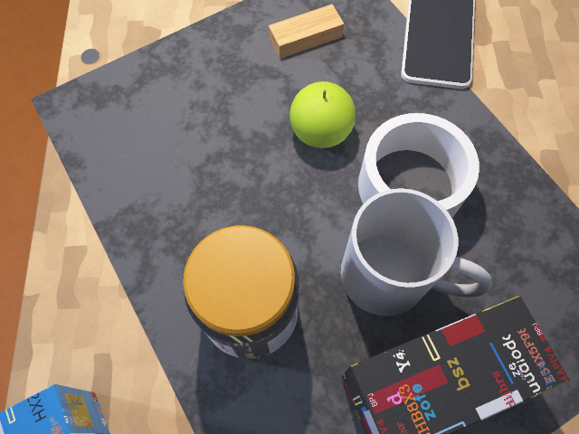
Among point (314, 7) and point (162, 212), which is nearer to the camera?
point (162, 212)

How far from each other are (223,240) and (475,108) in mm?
302

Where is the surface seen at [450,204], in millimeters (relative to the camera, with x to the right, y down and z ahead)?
(128, -10, 418)

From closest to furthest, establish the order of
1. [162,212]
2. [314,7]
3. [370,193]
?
[370,193] → [162,212] → [314,7]

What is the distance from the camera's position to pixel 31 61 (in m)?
1.663

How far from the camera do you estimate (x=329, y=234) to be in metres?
0.460

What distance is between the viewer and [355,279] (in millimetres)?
390

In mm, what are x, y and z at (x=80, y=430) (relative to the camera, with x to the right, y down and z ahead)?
(-139, 142, 343)

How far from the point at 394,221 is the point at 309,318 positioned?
106 mm

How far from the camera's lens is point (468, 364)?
0.348 meters

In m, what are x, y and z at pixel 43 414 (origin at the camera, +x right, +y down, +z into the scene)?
(-0.158, 0.127, 0.332)

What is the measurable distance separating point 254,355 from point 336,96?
229mm

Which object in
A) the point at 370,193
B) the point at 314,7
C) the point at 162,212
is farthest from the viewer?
the point at 314,7

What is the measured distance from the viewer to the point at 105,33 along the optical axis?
21.67 inches

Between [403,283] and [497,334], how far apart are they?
0.075 m

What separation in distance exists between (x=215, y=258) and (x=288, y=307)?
5.9 cm

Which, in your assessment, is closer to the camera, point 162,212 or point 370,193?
point 370,193

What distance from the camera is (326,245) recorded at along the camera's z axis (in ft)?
1.498

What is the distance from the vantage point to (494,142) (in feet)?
1.625

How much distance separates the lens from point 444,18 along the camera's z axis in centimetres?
54.3

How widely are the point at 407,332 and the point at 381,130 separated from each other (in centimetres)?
17.0

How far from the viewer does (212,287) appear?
337mm
